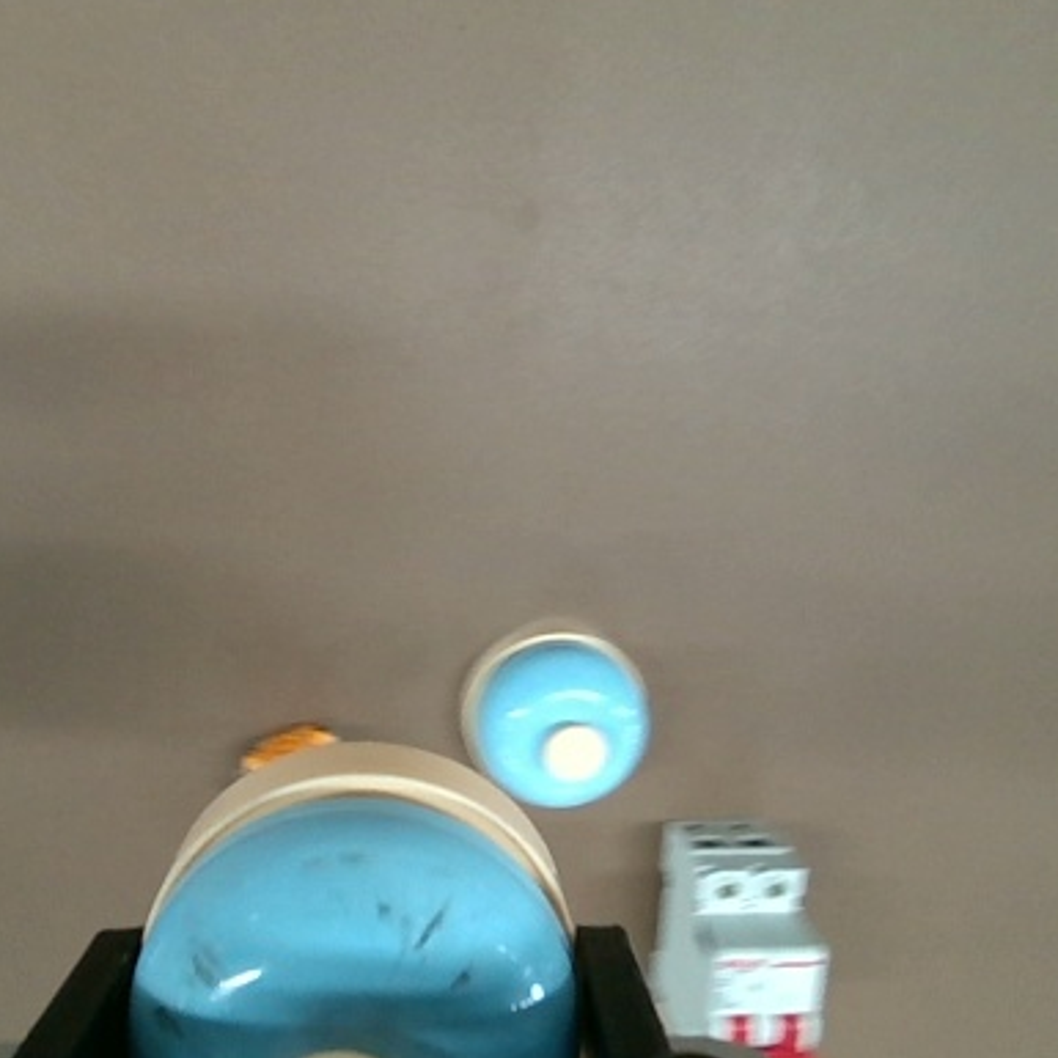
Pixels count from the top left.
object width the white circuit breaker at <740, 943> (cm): 6.2
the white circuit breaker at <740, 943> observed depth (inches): 14.0
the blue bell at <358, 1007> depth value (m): 0.120
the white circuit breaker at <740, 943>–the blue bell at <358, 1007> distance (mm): 270
